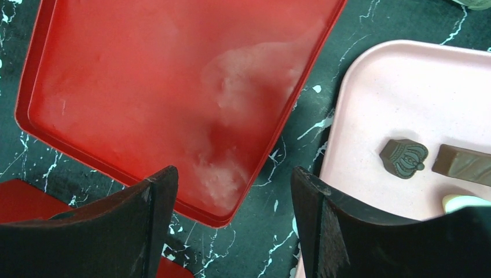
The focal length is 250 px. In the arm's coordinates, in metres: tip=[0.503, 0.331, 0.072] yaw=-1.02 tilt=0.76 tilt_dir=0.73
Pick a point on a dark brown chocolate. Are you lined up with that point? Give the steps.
Dark brown chocolate: at (462, 164)
Where the gripper would land if lowered vertically: (244, 156)
Offset right in the image ≈ 0.145 m
Offset up in the image ≈ 0.000 m
Image right, in the arm's axes = (cos(yaw), sin(yaw)) = (cos(-1.02), sin(-1.02)) = (0.523, -0.852)
Image up, in the arm's axes = (-sin(yaw), cos(yaw)) = (0.852, 0.523)
Move = offset right × image right + offset up × image up = 0.145 × (0.523, -0.852) + 0.000 × (0.852, 0.523) = (0.076, -0.124) m
New position = tip + move = (0.503, 0.331) + (0.076, -0.124) = (0.579, 0.207) m
Length of the move = √(0.076² + (-0.124)²) = 0.145 m
Lined up (within 0.02 m)? 0.145 ≥ 0.02, so no
